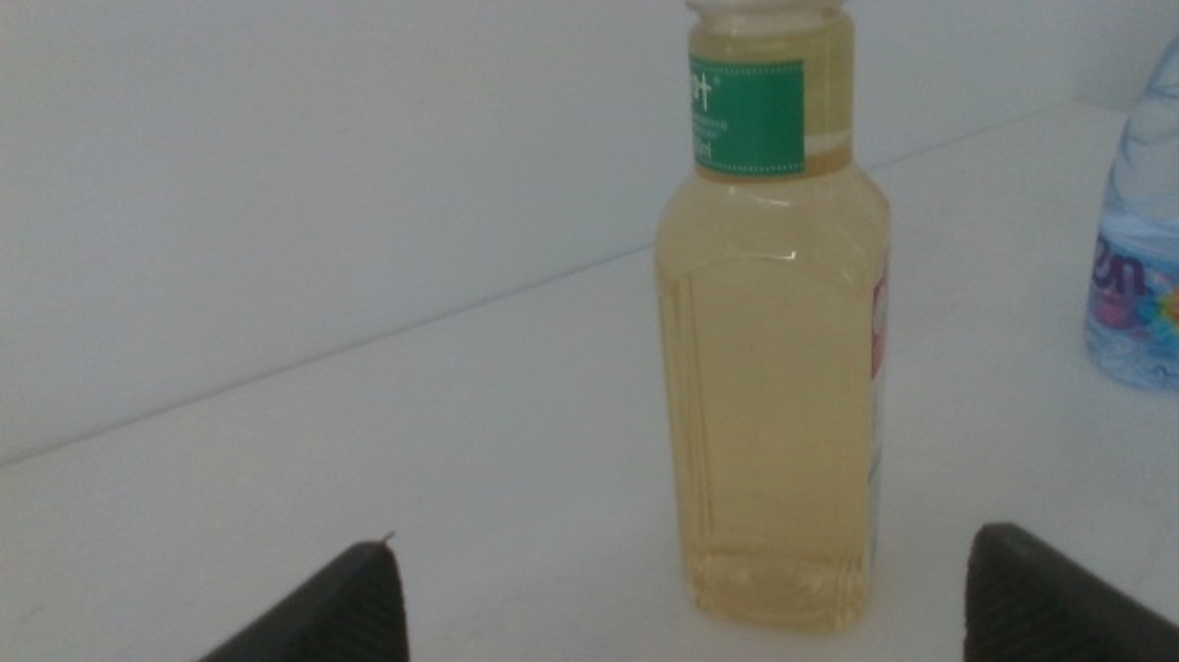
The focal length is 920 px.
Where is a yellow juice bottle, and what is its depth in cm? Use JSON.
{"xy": [770, 237], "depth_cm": 22.6}
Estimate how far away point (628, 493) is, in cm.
36.1
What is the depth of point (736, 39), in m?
0.210
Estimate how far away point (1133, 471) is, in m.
0.344
